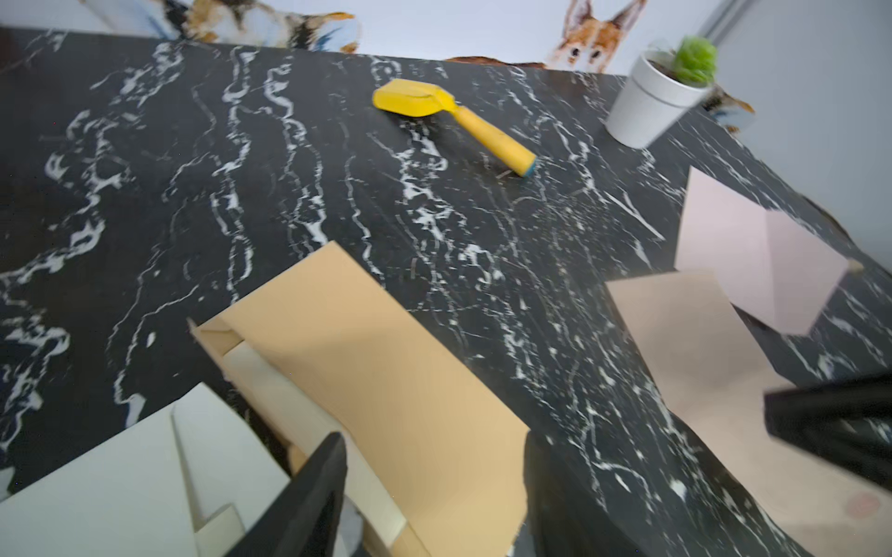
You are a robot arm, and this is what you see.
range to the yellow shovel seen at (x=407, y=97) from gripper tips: 34.0 centimetres
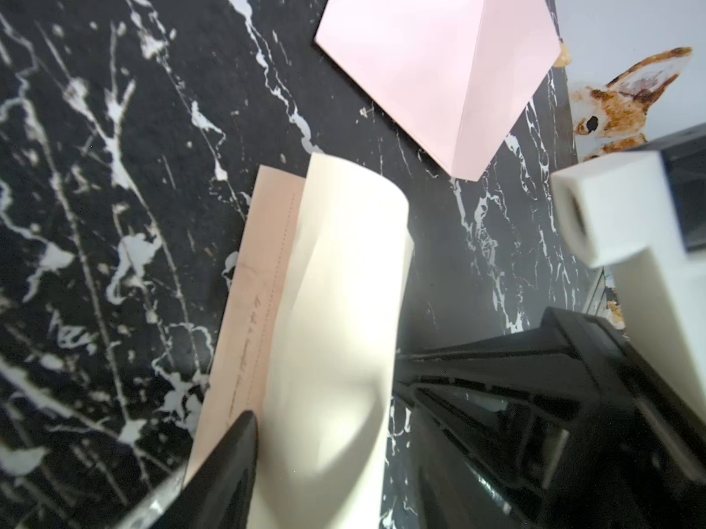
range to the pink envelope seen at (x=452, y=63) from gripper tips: 20.7 centimetres
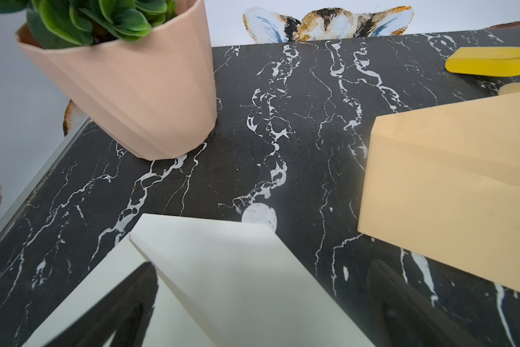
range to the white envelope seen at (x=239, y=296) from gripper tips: 7.1 centimetres
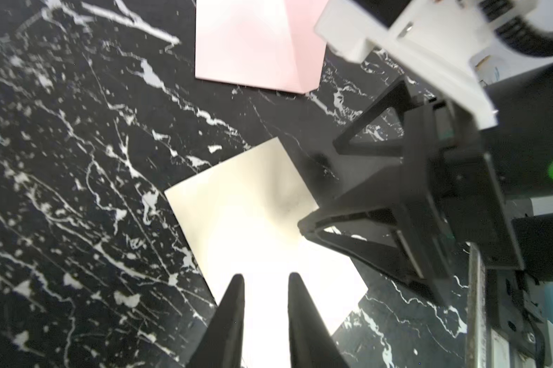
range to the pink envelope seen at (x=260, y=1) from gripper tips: 29.3 centimetres
